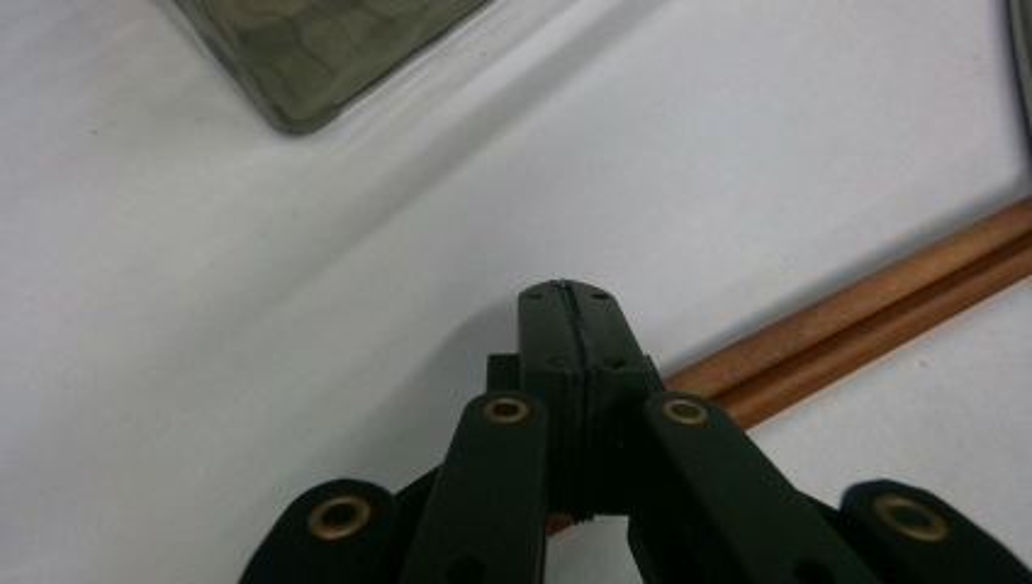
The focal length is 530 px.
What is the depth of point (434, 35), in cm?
13.7
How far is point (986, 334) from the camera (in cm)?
11.3
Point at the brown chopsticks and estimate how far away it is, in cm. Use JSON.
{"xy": [853, 317], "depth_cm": 11.5}
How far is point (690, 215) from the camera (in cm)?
12.3
